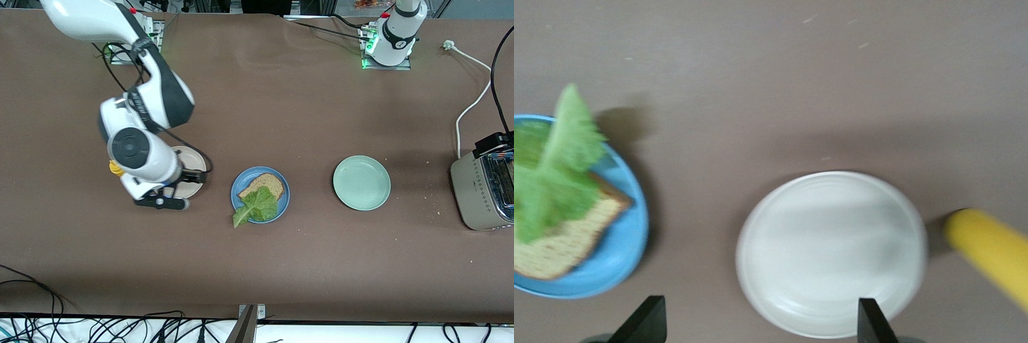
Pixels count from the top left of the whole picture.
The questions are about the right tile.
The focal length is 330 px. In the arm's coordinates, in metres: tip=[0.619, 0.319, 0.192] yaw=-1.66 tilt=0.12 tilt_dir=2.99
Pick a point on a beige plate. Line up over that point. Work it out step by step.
Beige plate: at (831, 251)
Going straight down, the gripper lands at: (775, 203)
Offset right in the picture ≈ 0.059 m
Offset up in the picture ≈ -0.059 m
Picture right, in the arm's axes = (cos(yaw), sin(yaw)) = (cos(-1.66), sin(-1.66)) = (-0.089, -0.996)
Picture up, in the arm's axes = (-sin(yaw), cos(yaw)) = (0.996, -0.089)
Move = offset right · picture right + offset up · picture up = 0.059 · (-0.089, -0.996) + (-0.059) · (0.996, -0.089) = (-0.064, -0.054) m
Goal = tip + move = (0.619, 0.319) + (-0.064, -0.054) = (0.555, 0.265) m
Length of the move = √((-0.064)² + (-0.054)²) = 0.084 m
Lined up before moving (within 0.02 m)? 0.084 ≥ 0.02, so no
